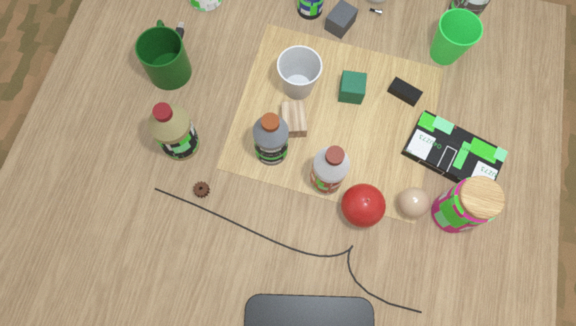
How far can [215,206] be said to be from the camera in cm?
77.3

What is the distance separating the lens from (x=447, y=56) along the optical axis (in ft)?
2.76

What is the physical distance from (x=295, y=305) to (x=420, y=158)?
351 millimetres

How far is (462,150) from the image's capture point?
31.06 inches

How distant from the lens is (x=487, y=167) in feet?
2.56

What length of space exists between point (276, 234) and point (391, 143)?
28.5cm

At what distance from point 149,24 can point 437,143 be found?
640mm

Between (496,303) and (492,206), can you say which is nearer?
(492,206)

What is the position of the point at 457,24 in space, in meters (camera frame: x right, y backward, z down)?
(0.342, -0.847, -0.279)

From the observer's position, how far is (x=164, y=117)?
2.184 ft

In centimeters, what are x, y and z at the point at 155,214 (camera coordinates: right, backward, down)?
(-24.1, -76.6, 9.3)

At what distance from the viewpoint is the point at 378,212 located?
71.0 cm

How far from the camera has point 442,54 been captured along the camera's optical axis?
84.2cm

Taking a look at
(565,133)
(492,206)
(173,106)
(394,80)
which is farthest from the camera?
(565,133)

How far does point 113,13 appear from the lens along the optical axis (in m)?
0.90

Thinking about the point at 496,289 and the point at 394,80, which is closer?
the point at 496,289

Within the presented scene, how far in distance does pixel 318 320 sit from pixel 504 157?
455 mm

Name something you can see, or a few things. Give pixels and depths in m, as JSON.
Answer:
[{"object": "gear", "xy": [200, 187], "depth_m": 0.770}, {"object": "cup", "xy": [457, 31], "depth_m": 0.860}, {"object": "block", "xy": [405, 92], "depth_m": 0.831}]
